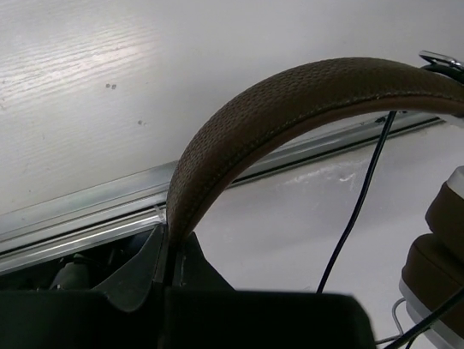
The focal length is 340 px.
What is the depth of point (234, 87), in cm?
31.1
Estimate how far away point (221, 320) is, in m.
0.03
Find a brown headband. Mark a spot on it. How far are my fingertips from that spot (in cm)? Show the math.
Where the fingertips would meet: at (176, 234), depth ≈ 14.9 cm
Brown headband: at (306, 97), depth ≈ 9.8 cm
Ahead = object depth − fingertip depth = 9.8 − 14.9 = -5.1 cm
Right of the fingertips ≈ 4.0 cm
Down from the fingertips ≈ -4.6 cm
Distance = √(ahead² + right² + down²) = √((-5.1)² + 4.0² + (-4.6)²) = 7.9 cm
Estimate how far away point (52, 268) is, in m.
0.34
